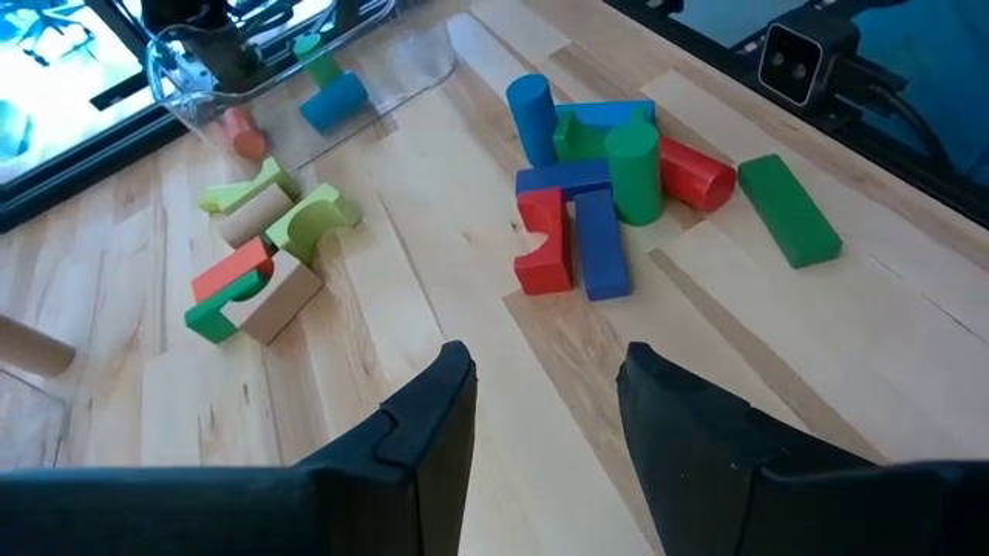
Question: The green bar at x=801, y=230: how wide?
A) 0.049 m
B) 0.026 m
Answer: B

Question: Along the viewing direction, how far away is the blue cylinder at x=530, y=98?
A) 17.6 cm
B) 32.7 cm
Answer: B

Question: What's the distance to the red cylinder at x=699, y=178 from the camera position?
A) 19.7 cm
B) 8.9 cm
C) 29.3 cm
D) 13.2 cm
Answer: C

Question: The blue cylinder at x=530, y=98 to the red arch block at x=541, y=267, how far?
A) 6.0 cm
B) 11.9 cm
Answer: B

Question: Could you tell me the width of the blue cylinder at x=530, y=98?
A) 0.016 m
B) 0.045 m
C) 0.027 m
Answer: C

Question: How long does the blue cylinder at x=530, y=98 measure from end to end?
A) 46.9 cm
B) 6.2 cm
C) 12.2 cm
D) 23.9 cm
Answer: B

